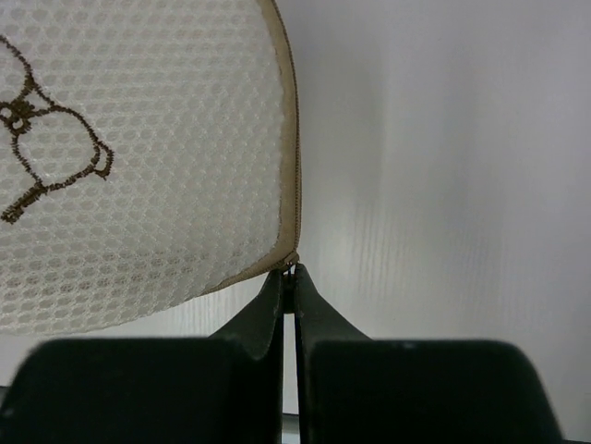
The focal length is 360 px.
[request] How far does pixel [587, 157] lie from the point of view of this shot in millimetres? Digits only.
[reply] 244
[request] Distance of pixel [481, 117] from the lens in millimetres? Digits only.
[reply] 247
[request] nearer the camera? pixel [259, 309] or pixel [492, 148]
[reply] pixel [259, 309]
